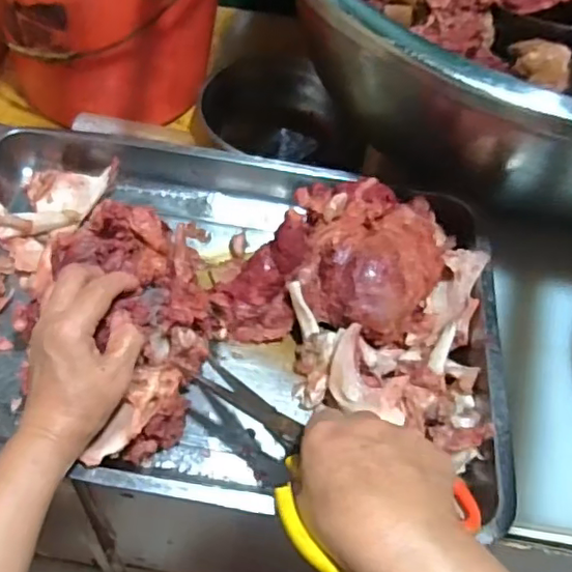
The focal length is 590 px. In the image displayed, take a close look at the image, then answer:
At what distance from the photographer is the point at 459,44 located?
680mm

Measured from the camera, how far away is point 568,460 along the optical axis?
543mm

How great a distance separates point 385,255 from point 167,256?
0.604 ft

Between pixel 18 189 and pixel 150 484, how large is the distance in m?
0.36

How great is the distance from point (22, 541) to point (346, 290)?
31.8 cm

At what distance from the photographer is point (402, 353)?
1.749 ft

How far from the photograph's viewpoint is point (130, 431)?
0.41 m

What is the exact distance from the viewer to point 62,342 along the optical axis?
0.37 meters

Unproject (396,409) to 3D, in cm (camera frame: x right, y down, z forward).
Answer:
(7.9, 9.8, 47.0)

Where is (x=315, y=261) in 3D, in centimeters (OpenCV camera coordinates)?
(2.0, -1.8, 53.2)

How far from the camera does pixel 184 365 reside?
0.45 meters

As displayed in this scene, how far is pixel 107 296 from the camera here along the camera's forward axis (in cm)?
40.2

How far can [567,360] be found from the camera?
59.3 centimetres

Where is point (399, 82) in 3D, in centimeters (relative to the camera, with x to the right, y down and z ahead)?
(10.0, -19.2, 61.5)

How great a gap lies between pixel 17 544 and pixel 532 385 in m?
0.46

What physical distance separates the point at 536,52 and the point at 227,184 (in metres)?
0.38

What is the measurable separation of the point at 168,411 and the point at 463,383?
0.24 metres

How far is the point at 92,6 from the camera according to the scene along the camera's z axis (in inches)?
26.53
